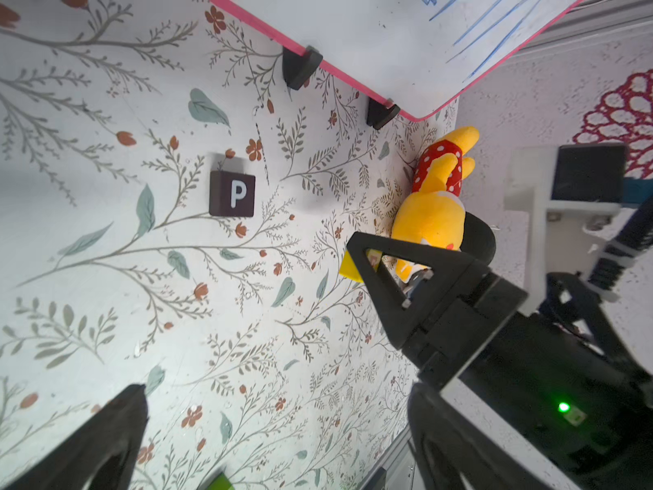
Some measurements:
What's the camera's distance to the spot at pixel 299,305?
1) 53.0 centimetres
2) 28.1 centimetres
2
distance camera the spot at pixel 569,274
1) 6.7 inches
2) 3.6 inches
1
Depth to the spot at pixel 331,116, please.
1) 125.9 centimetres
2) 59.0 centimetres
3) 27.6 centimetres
3
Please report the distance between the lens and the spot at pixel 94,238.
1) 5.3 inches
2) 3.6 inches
1
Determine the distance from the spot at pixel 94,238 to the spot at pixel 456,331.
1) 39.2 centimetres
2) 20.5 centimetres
2
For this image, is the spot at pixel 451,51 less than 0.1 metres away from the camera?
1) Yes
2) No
2
